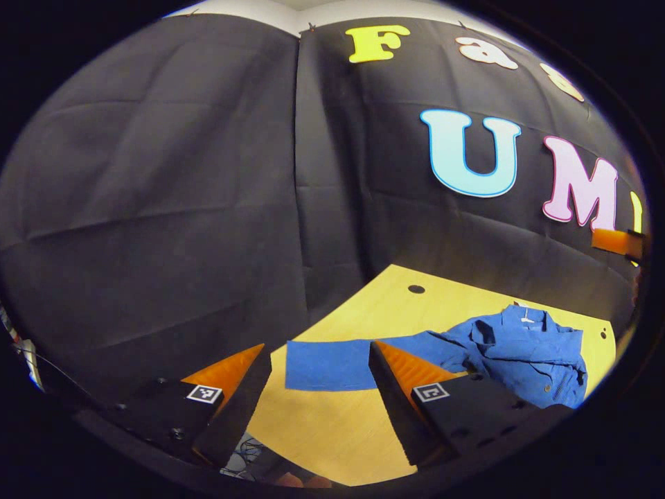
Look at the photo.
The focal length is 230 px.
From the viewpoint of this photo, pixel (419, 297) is fifty-four centimetres away.
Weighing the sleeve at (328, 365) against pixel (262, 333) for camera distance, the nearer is the sleeve at (328, 365).
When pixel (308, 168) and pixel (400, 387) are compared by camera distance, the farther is pixel (308, 168).
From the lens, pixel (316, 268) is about ninety-one centimetres away.
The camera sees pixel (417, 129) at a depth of fifty-nine centimetres.
